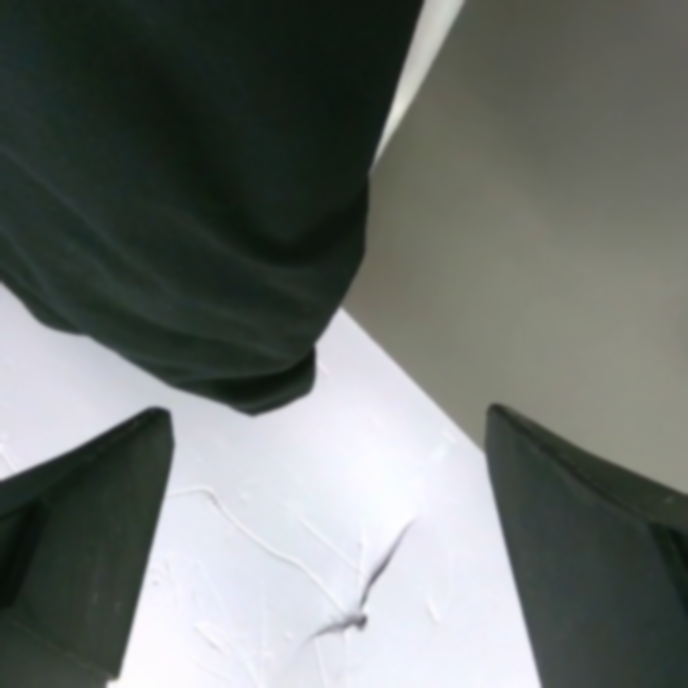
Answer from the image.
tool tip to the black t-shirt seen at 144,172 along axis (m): 0.03
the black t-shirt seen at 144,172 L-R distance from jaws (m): 0.04 left
